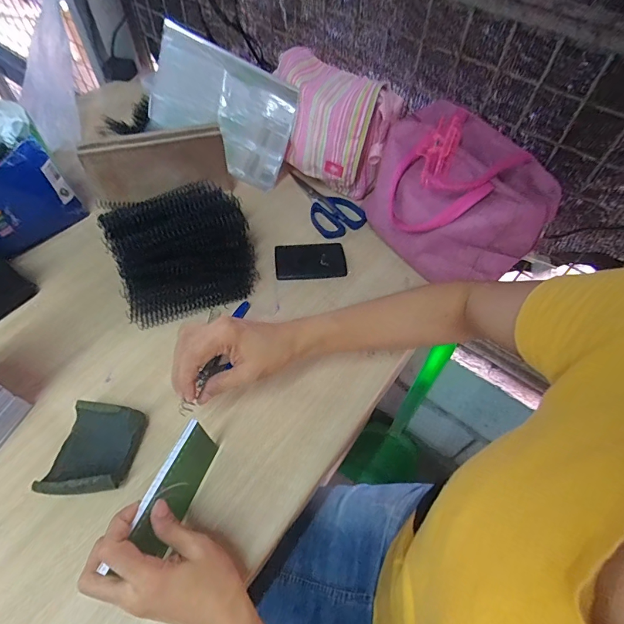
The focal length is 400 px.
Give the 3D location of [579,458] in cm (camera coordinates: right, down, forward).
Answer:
(14.9, 8.2, 22.2)

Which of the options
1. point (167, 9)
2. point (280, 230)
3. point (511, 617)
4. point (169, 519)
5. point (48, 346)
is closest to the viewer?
point (511, 617)

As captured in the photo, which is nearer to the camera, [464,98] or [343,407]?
[343,407]

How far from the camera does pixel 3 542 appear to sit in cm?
37.9

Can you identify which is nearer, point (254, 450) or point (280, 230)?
point (254, 450)

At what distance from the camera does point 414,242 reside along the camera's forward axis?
55.3cm

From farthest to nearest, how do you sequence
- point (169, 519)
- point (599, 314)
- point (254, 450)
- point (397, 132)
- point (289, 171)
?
point (289, 171) > point (397, 132) > point (254, 450) > point (169, 519) > point (599, 314)

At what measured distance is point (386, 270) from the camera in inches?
23.66

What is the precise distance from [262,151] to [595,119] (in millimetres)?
483

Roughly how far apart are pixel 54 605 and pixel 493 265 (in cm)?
60.9

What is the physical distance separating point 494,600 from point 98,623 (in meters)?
0.336

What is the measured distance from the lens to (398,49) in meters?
0.591

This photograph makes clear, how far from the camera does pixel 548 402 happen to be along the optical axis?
0.861 feet

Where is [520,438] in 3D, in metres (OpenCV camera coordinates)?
(0.137, 0.083, 0.263)

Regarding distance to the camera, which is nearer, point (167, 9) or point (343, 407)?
point (343, 407)

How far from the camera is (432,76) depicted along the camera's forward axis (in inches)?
23.51

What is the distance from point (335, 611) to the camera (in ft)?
1.680

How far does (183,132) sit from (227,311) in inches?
10.96

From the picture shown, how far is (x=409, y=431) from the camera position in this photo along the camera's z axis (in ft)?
4.087

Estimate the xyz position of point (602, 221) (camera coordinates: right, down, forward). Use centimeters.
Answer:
(42.7, -13.3, 58.5)

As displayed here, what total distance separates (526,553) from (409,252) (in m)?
0.412

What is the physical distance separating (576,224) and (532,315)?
1.332 ft

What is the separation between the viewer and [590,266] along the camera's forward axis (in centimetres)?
65.9
